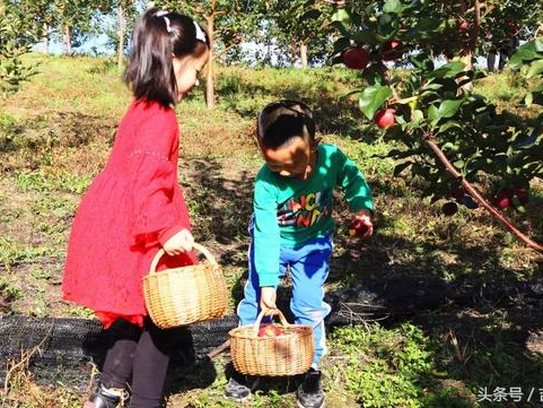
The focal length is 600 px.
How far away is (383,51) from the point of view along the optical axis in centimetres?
173

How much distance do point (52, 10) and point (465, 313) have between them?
583 centimetres

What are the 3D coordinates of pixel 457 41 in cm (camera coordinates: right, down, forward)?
(75, -66, 245)

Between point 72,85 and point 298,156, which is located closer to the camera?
point 298,156

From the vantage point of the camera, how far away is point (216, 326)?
3247 mm

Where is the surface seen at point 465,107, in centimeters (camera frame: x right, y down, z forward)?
(64, -32, 200)

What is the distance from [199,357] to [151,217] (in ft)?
4.41

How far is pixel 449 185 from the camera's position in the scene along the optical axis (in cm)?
268

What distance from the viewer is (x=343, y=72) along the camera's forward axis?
1656cm

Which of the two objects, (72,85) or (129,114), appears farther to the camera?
(72,85)

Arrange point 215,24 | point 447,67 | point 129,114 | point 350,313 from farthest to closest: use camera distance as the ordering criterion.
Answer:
point 215,24, point 350,313, point 129,114, point 447,67

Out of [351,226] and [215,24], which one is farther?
[215,24]

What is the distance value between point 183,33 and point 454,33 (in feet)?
3.66

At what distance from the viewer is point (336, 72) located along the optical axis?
16.8 m

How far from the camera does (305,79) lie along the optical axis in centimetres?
1518

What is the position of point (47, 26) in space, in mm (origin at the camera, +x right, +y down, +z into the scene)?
(-2390, -1895, 6318)

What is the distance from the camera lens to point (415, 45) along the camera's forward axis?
76.7 inches

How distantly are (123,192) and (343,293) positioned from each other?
1.85 m

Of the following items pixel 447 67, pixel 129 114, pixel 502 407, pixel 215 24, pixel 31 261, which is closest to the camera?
pixel 447 67

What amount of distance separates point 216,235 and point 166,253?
9.35 feet

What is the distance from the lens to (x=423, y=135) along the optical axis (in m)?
1.77

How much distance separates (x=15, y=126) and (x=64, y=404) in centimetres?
710

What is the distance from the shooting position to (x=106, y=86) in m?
13.0
